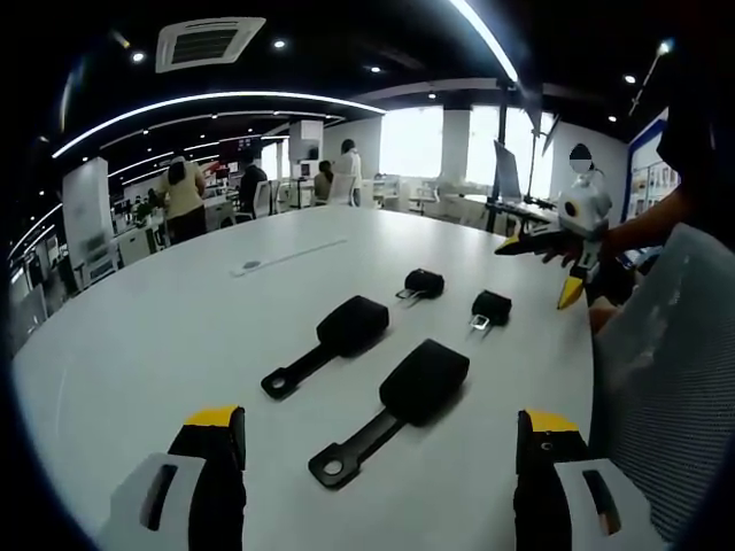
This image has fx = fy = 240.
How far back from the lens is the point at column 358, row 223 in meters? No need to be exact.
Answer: 0.77 m.
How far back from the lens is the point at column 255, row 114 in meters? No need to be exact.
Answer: 3.59 m.
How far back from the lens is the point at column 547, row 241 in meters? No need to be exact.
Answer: 0.30 m.
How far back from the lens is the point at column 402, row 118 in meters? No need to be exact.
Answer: 3.84 m.
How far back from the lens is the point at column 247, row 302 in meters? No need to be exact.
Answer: 0.33 m.
